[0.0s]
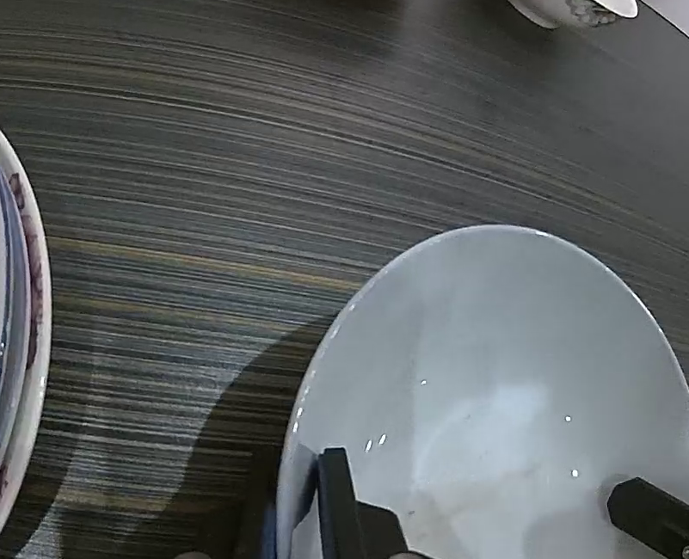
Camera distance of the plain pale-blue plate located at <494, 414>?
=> 171 mm
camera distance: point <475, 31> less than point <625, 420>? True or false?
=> false
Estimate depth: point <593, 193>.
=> 264 mm
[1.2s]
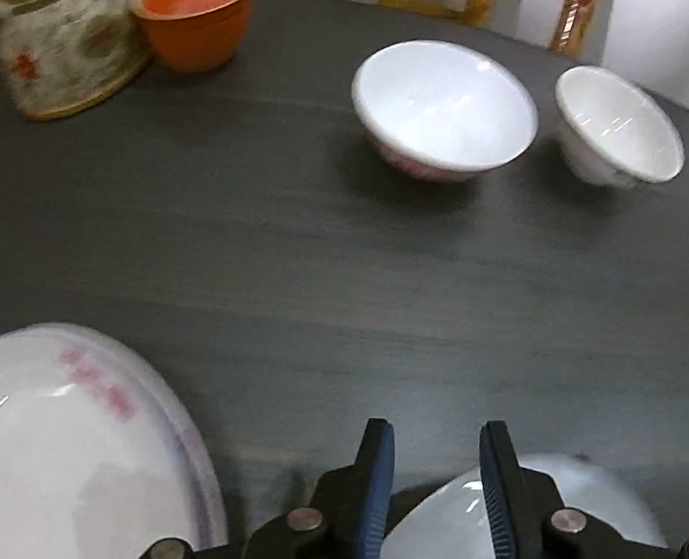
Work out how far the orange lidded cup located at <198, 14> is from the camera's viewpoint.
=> 245 mm
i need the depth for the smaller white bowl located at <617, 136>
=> 302 mm
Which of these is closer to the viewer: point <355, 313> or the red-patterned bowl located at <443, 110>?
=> point <355, 313>
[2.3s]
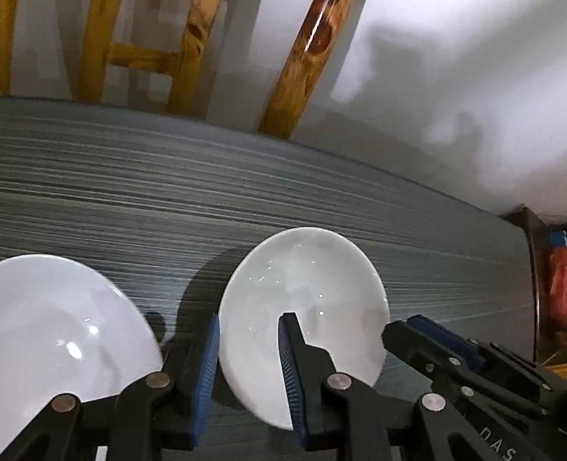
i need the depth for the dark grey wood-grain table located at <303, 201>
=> 242 mm
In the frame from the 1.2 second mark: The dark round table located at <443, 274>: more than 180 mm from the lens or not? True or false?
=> true
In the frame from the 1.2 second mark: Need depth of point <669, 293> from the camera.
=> 276 mm
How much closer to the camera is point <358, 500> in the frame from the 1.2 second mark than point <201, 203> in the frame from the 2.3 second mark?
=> 119 mm
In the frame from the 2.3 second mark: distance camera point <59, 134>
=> 161 mm
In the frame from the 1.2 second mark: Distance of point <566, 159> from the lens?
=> 308 mm
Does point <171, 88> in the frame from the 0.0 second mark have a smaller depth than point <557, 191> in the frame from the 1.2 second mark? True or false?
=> true
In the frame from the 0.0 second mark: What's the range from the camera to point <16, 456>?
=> 98 mm
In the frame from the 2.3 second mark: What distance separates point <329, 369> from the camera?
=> 85 mm
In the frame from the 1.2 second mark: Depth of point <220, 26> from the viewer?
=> 269 mm
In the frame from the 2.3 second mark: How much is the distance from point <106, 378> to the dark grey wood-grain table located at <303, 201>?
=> 184 mm
